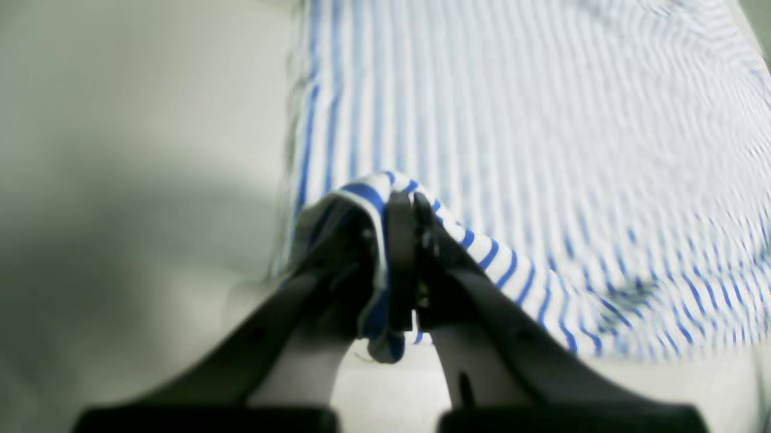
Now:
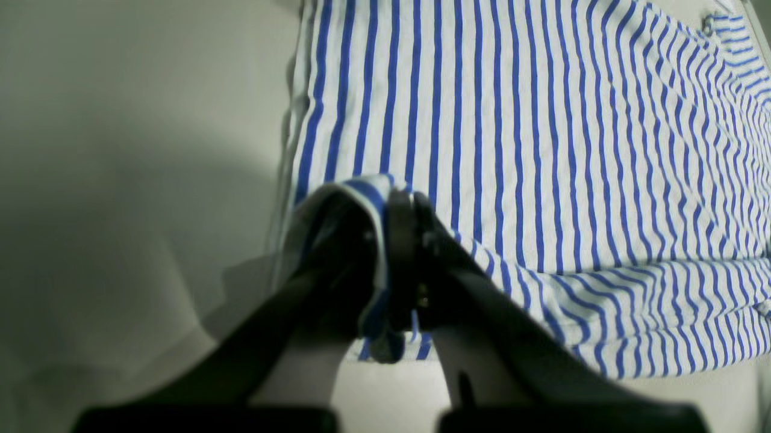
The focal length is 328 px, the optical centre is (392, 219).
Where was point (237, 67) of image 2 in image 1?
[243, 59]
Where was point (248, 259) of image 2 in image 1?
[260, 212]
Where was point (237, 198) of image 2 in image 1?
[248, 163]
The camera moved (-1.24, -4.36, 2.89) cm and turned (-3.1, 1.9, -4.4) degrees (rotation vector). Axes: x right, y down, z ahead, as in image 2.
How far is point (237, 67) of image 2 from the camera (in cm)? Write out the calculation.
Same point in image 1: (243, 59)
Lens distortion: small
Without the rotation = (243, 59) rotated by (3.1, -1.9, 4.4) degrees = (239, 22)
Parallax in y = 22 - 67 = -45 px
Pixels from centre = 22 - 219 = -197 px
Depth = (focal length * move down - pixels from centre * move ahead) / parallax = (328 * (-4.36) - (-197) * 2.89) / (-45) = (-1430.08 - (-569.33)) / (-45) = -860.75 / (-45) = 19.1 cm
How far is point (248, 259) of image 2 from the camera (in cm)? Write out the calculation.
Same point in image 1: (260, 212)
Lens distortion: small
Without the rotation = (260, 212) rotated by (3.1, -1.9, 4.4) degrees = (248, 183)
Parallax in y = 183 - 259 = -76 px
Pixels from centre = 183 - 219 = -36 px
Depth = (focal length * move down - pixels from centre * move ahead) / parallax = (328 * (-4.36) - (-36) * 2.89) / (-76) = (-1430.08 - (-104.04)) / (-76) = -1326.04 / (-76) = 17.4 cm
